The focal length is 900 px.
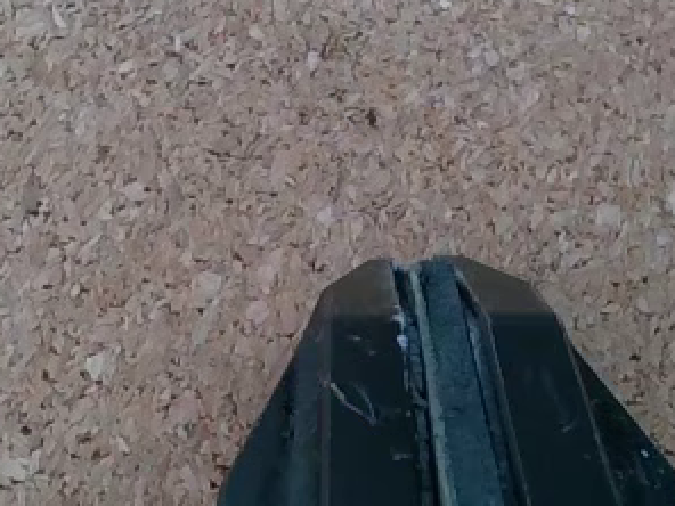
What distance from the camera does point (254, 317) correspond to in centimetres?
10.7

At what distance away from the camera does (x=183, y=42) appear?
0.120m

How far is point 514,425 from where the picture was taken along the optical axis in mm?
67

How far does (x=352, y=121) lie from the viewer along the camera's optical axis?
0.117m

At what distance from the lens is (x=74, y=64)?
0.118 meters

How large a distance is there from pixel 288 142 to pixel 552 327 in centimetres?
4.9

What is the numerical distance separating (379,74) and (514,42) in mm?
19

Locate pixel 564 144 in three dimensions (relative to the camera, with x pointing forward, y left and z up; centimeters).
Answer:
(11.6, -2.9, 1.4)

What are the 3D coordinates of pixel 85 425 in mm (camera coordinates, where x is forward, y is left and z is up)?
(102, 28, -19)

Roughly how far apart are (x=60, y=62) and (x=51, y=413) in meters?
0.047

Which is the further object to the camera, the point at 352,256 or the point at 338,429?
the point at 352,256

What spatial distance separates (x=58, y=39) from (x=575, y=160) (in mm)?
70

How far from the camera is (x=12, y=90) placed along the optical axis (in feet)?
0.383

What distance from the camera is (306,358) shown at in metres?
0.079

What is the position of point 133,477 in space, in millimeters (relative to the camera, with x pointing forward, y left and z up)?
(100, 23, -25)

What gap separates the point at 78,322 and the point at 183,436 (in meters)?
0.019

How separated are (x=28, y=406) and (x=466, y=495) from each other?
0.059m

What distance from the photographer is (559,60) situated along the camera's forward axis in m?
0.120

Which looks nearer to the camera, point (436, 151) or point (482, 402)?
point (482, 402)

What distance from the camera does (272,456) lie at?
0.072 meters

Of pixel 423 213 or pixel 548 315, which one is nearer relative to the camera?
pixel 548 315
